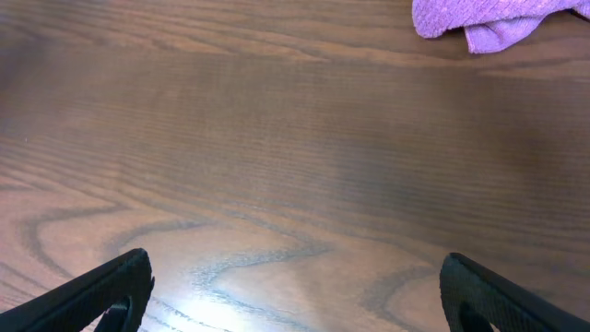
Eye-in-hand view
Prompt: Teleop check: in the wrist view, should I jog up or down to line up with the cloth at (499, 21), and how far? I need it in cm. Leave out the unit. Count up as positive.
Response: 7.8

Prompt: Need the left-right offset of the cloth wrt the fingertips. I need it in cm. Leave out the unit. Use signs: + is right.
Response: 18.1

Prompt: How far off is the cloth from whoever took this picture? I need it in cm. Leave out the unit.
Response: 26.1

